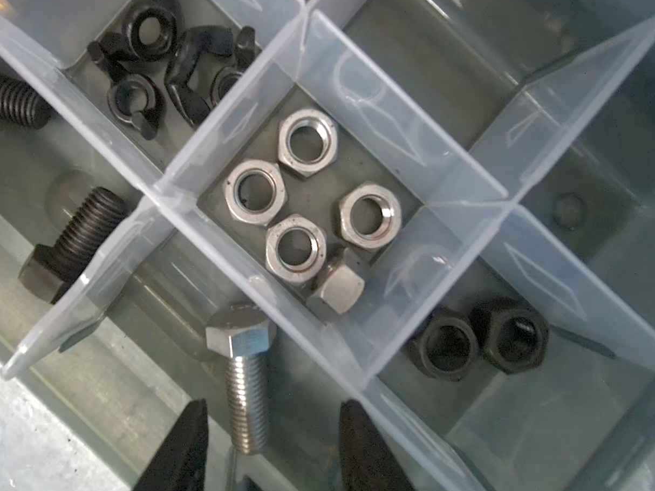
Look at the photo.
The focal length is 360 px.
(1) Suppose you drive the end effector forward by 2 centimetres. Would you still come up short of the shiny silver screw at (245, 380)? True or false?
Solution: true
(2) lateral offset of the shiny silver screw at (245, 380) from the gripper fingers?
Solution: 0.9 centimetres left
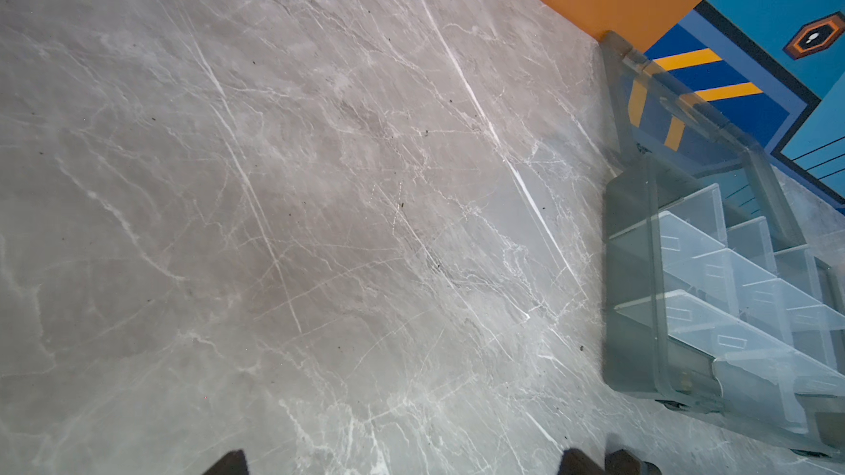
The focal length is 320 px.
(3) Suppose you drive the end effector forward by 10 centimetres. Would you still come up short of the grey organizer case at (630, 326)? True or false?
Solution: true
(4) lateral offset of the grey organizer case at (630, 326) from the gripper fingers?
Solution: 18.1 centimetres right
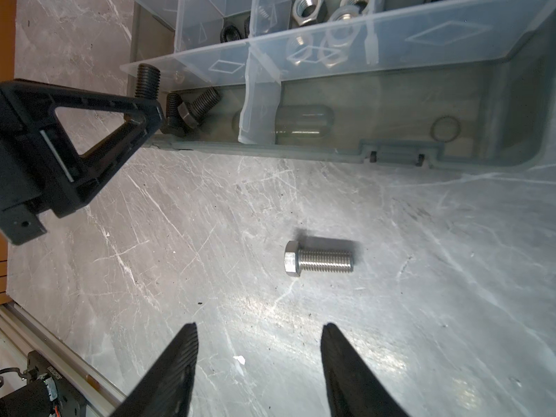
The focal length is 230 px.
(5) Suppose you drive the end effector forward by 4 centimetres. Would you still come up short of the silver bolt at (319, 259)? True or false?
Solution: true
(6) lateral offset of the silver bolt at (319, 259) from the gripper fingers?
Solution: 4.7 centimetres right
